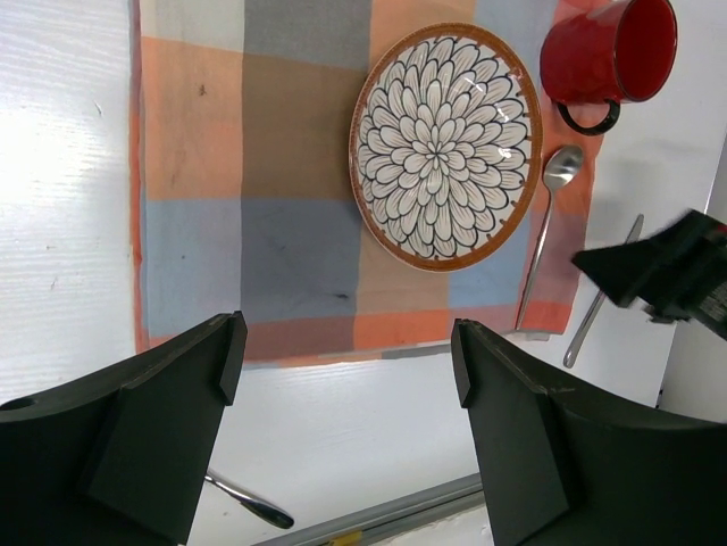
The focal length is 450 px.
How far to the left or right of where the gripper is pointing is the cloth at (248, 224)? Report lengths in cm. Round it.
8cm to the left or so.

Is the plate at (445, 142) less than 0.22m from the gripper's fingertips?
No.

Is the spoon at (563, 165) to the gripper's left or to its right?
Should be right.

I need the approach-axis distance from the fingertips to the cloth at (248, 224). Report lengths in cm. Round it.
Roughly 17cm ahead of the tips.

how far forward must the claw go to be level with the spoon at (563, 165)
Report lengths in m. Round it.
Around 0.31m to go.

